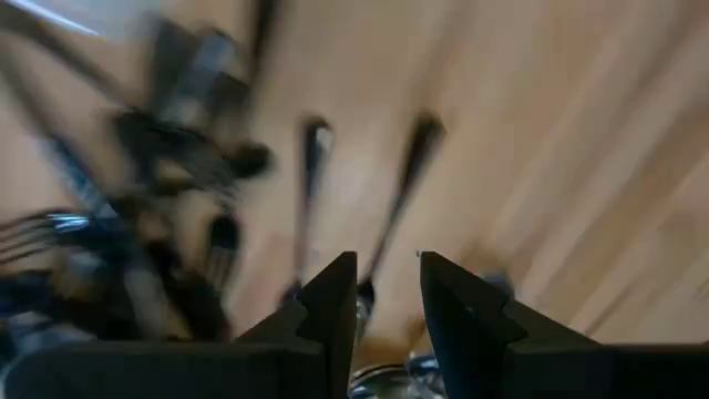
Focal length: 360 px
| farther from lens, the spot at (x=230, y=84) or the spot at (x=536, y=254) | The spot at (x=536, y=254). |
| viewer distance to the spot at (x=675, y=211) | 222 millimeters. |
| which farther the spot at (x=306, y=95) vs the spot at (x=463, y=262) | The spot at (x=463, y=262). |
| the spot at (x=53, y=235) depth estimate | 236 millimeters. |
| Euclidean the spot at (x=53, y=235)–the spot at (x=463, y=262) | 273 millimeters. |
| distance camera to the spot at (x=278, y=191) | 222 millimeters. |
